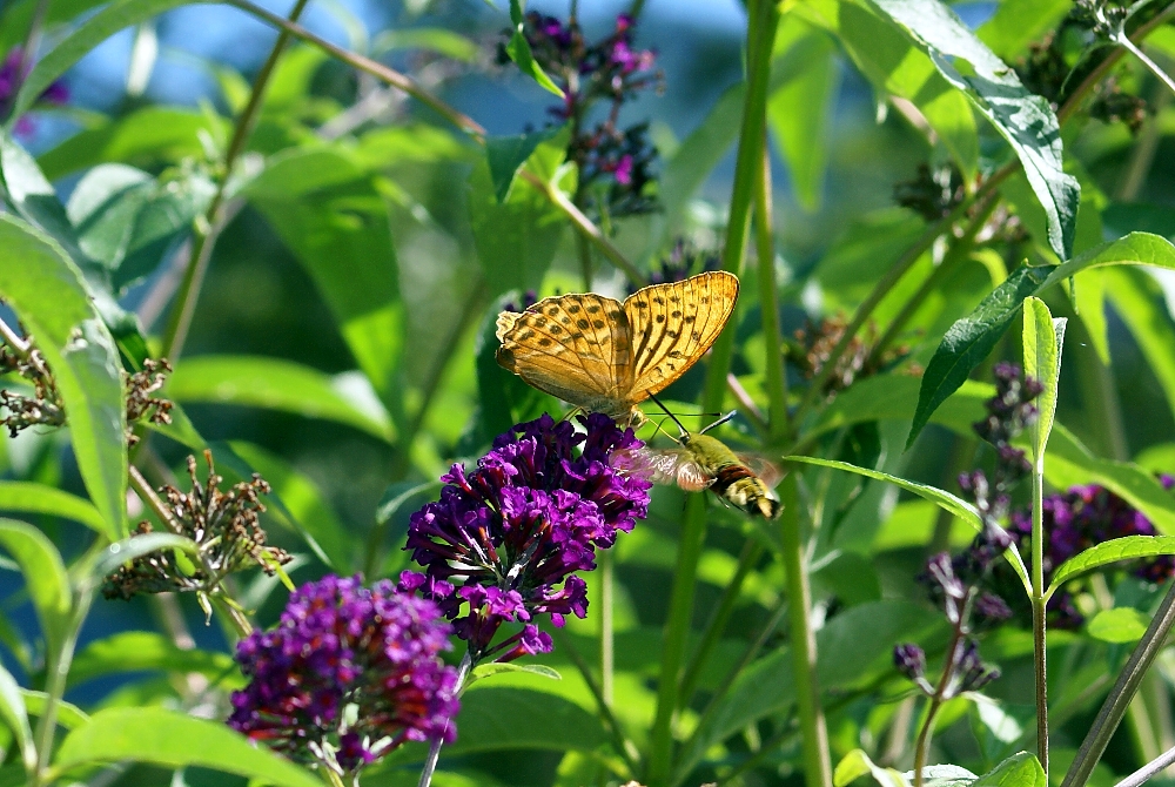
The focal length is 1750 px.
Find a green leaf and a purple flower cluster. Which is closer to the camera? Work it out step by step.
Green leaf: at (341, 248), depth ≈ 54.3 cm
Purple flower cluster: at (523, 531), depth ≈ 36.9 cm
Comparison: 36.9 < 54.3
Closer to the camera: purple flower cluster
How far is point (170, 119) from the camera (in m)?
0.553
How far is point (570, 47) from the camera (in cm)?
49.2
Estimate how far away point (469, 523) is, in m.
0.366
